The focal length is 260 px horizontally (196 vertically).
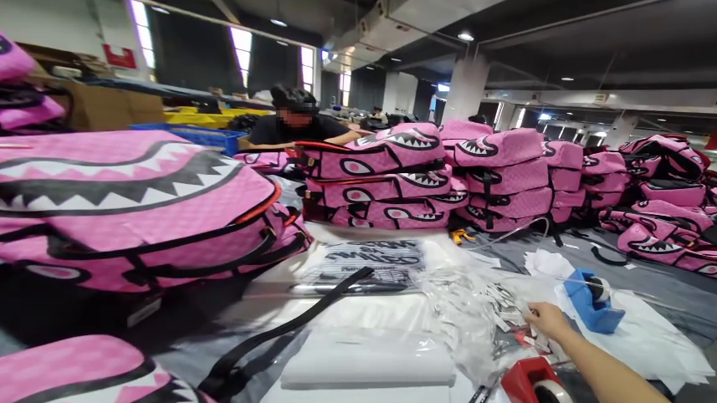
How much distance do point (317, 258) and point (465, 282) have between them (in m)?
0.44

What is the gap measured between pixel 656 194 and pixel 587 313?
1281mm

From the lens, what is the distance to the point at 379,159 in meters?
0.89

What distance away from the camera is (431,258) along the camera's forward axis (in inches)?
32.59

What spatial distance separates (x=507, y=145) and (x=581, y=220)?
971mm

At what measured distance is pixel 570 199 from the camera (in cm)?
108.0

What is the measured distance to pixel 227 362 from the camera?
506mm

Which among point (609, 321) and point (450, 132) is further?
point (450, 132)

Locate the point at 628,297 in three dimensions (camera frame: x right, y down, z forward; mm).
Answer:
(775, 403, 545)

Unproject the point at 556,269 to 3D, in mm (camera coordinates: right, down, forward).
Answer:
(619, 311, 703)

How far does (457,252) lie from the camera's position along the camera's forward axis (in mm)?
852

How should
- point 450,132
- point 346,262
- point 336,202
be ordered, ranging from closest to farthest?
point 346,262 → point 336,202 → point 450,132

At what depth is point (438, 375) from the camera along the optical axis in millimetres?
438

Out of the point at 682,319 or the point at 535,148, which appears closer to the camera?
the point at 682,319

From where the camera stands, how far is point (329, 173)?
0.94m

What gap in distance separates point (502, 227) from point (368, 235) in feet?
1.80

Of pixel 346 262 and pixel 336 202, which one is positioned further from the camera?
pixel 336 202

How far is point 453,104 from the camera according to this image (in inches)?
262.59

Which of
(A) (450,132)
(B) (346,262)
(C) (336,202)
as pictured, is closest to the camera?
(B) (346,262)

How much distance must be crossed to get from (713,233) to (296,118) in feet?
8.10

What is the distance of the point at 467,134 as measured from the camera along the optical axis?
1.21m

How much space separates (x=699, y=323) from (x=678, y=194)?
1109mm

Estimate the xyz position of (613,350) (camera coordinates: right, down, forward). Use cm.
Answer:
(53.2, 45.4, 40.6)
